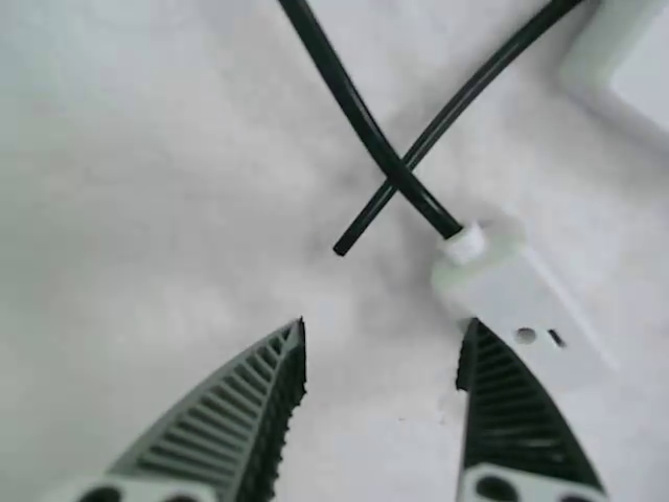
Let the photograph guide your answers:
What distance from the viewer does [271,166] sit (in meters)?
0.107

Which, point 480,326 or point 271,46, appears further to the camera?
point 480,326

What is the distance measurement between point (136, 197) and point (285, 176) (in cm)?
3.5

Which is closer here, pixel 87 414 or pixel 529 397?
pixel 529 397

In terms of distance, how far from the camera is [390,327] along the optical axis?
135mm

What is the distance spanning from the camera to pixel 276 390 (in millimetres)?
104

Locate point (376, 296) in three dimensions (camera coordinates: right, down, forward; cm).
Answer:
(1.4, 1.4, 12.8)

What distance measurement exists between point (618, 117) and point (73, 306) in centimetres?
13.7

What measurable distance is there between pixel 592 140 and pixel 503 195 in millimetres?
22

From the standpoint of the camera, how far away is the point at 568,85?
3.95 inches

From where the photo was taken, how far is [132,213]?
0.366 feet

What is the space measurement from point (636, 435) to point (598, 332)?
0.060 m

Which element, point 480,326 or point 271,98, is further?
point 480,326

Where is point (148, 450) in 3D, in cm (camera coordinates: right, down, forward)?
(-3.2, 3.7, 8.7)

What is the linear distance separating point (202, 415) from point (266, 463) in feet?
0.052

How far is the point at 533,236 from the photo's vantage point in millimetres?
121

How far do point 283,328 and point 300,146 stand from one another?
0.158ft

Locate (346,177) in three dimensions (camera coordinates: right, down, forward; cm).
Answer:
(0.5, -1.6, 11.0)

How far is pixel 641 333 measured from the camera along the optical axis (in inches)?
5.60

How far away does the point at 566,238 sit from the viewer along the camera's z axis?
122 millimetres

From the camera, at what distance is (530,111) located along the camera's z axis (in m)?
0.103
